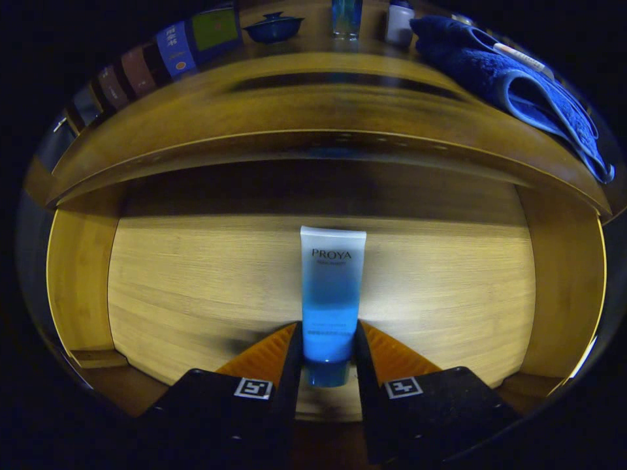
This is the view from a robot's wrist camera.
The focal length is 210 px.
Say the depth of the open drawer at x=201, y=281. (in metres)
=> I'd say 0.156 metres.
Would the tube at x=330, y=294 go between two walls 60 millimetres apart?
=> yes
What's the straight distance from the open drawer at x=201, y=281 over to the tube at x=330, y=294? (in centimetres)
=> roughly 11.3 centimetres
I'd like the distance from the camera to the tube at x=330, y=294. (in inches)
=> The camera is 5.0 inches from the tube at x=330, y=294.
